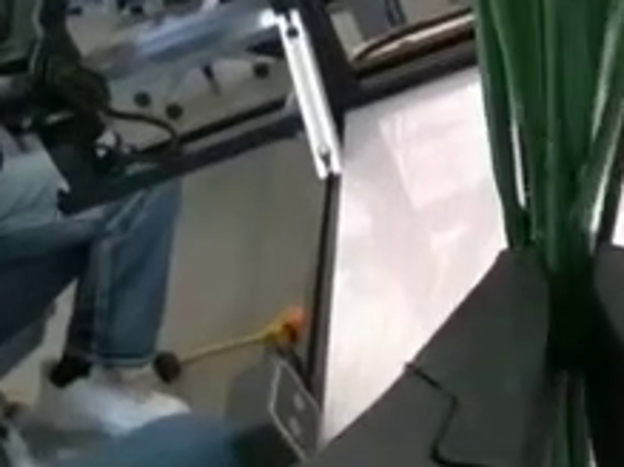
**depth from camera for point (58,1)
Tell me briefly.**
It's 847 millimetres away.

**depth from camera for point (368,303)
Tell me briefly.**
It's 574 millimetres away.

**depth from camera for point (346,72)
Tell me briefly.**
It's 816 millimetres away.

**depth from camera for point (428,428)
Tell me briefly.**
It's 65 millimetres away.

